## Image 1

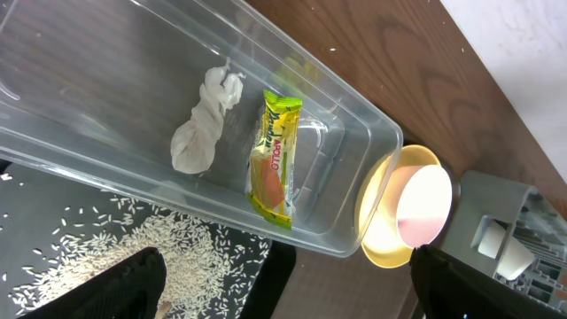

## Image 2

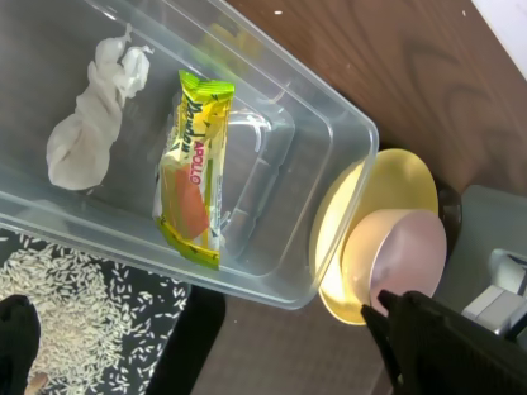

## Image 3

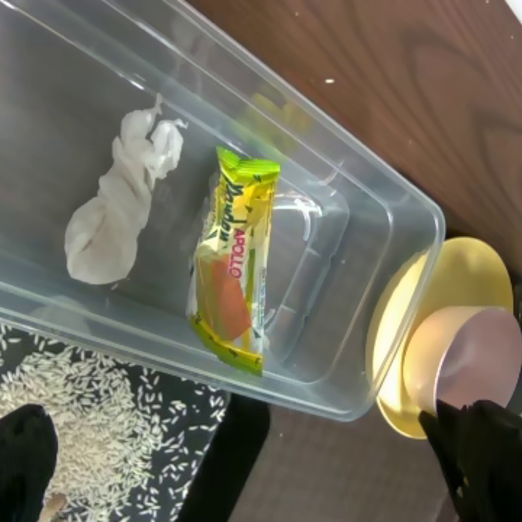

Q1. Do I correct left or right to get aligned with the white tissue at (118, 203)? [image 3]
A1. Left.

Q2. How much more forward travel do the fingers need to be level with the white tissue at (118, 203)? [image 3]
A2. Roughly 16.5 centimetres.

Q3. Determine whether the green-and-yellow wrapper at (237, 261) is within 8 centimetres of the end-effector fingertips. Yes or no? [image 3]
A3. No.

